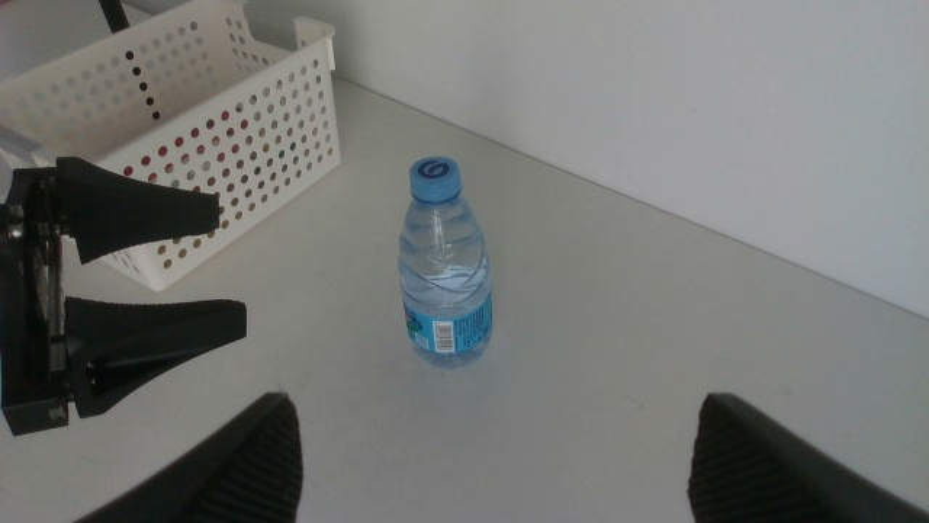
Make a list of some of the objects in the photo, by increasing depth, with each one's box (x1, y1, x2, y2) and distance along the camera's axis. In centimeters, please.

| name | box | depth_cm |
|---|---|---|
| clear plastic water bottle | [398, 157, 492, 368] | 42.8 |
| white plastic basket | [0, 0, 341, 291] | 70.2 |

